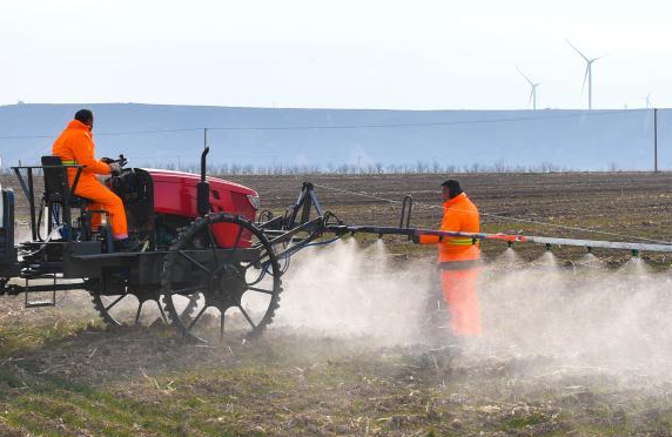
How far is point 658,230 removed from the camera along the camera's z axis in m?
23.5

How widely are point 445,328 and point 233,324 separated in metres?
2.42

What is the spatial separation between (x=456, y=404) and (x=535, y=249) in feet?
42.5

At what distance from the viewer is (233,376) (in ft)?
33.6

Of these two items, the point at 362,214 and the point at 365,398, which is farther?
the point at 362,214

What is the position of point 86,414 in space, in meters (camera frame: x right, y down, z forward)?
(-1.90, 1.49, 8.81)

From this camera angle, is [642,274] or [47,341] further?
[642,274]

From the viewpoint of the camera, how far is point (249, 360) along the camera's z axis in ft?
36.5

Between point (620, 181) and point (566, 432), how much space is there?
44.5 metres

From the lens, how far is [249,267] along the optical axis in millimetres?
12195

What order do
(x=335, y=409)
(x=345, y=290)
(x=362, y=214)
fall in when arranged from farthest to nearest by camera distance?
(x=362, y=214)
(x=345, y=290)
(x=335, y=409)

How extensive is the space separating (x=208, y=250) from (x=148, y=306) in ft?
10.1

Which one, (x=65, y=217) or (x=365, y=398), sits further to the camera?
(x=65, y=217)

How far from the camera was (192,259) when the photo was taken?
11784 millimetres

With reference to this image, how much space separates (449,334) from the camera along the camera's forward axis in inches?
504

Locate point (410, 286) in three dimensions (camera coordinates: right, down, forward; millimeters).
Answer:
(1058, 959, 16430)

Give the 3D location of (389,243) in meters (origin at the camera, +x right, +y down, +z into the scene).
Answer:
(0.99, 0.47, 21.40)

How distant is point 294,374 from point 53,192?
306 centimetres

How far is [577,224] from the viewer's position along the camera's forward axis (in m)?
25.7

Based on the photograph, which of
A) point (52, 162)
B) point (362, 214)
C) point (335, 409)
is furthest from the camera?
point (362, 214)

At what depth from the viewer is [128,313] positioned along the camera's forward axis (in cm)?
1366

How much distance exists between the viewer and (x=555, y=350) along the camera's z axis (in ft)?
38.3

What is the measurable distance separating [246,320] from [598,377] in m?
4.57
